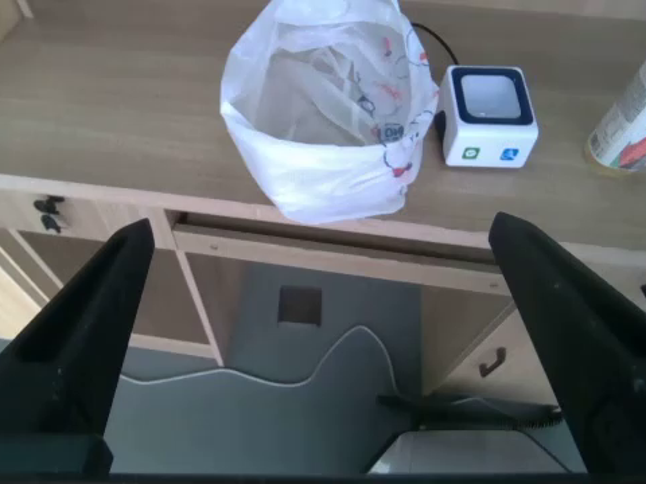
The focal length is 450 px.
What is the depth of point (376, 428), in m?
1.023
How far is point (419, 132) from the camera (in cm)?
45.3
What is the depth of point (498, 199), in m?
0.508
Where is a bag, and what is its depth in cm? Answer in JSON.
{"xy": [330, 88], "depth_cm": 59.1}
